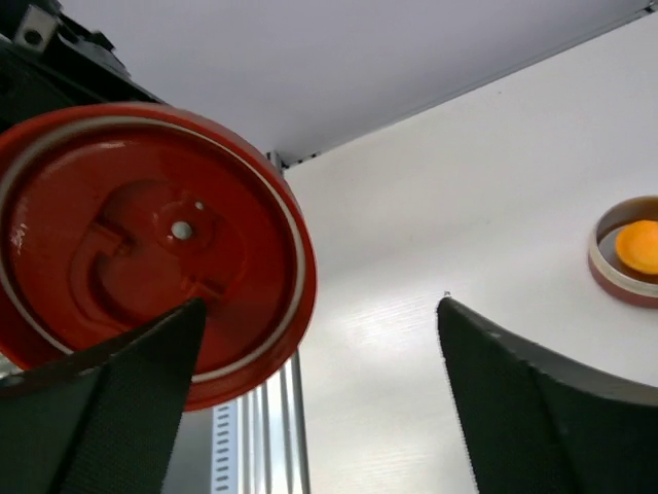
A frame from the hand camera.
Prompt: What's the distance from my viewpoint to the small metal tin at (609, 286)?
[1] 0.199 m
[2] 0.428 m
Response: 2

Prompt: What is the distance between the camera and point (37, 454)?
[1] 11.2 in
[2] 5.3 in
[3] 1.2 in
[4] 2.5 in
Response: 4

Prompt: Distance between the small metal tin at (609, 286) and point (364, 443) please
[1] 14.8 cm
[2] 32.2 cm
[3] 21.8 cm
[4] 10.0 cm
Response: 2

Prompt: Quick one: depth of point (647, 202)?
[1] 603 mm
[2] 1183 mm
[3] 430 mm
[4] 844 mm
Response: 3

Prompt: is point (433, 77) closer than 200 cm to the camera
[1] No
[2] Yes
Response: 2

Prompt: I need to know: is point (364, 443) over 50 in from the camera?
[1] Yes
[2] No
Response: 2

